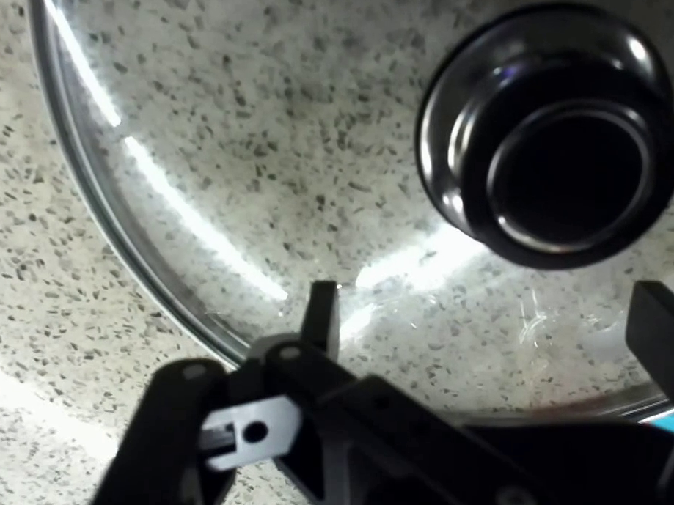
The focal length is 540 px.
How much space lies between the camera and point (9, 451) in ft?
0.843

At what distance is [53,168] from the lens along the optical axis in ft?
0.597

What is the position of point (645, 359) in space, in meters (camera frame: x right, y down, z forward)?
(0.087, 0.030, 0.144)

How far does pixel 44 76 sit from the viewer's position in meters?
0.162

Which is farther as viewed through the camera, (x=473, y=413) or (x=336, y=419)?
(x=473, y=413)

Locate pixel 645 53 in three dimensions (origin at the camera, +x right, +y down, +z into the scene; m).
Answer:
(0.065, -0.042, 0.109)

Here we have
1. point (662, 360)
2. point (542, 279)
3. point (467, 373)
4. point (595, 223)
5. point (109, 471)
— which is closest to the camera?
point (109, 471)

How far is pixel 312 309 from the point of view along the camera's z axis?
0.138 m

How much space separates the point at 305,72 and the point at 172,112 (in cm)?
4.3

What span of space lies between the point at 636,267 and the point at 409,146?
9.0 centimetres

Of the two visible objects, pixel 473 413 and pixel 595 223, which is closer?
pixel 595 223

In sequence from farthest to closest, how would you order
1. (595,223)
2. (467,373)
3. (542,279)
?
1. (467,373)
2. (542,279)
3. (595,223)

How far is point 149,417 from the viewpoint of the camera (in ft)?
0.321

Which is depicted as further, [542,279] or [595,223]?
[542,279]

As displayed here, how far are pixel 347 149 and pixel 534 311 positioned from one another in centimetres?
9.0

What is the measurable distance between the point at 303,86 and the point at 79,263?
0.105 metres

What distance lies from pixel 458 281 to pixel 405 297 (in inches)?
0.78

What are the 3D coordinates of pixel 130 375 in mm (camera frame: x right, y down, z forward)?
(-83, 50, 226)

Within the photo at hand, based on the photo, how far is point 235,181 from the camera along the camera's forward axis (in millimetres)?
177

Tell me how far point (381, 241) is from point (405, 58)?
0.060 metres

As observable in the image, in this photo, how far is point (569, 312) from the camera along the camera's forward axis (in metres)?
0.190

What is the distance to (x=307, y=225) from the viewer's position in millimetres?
182

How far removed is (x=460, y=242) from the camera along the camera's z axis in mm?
180
